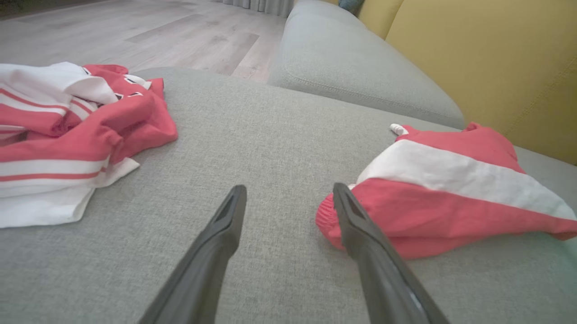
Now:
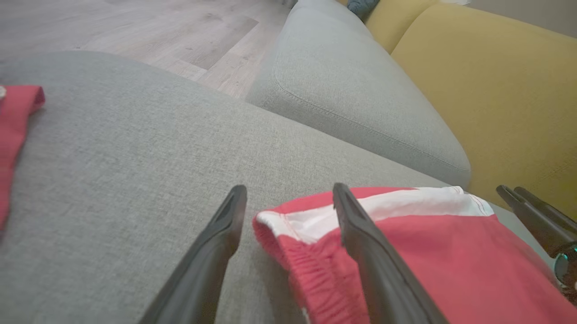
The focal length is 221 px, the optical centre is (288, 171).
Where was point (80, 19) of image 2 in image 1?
[115, 58]
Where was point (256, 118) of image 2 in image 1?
[280, 88]
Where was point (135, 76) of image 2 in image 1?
[200, 74]
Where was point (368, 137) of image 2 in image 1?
[366, 102]
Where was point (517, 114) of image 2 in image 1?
[496, 64]
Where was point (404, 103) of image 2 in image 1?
[395, 73]
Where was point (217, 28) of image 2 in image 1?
[225, 47]
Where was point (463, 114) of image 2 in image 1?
[453, 75]
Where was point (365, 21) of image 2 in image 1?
[357, 15]
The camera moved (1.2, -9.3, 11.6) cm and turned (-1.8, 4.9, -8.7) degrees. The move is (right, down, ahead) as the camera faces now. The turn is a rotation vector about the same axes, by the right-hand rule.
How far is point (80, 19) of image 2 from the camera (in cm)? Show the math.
Match in image 1: (115, 58)
Lens distortion: too large to triangulate
Estimated depth ≈ 90.7 cm
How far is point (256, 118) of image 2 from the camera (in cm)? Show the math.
Match in image 1: (280, 88)
Lens distortion: small
Corrected for the turn = (280, 88) rotated by (1.8, -4.9, 8.7) degrees = (274, 78)
Parallax in y = 78 - 118 = -40 px
Pixels from centre = 78 - 171 = -93 px
Depth = (focal length · move down - pixels from centre · move ahead) / parallax = (221 · (-9.3) - (-93) · 11.6) / (-40) = (-2055.3 - (-1078.8)) / (-40) = -976.5 / (-40) = 24.4 cm
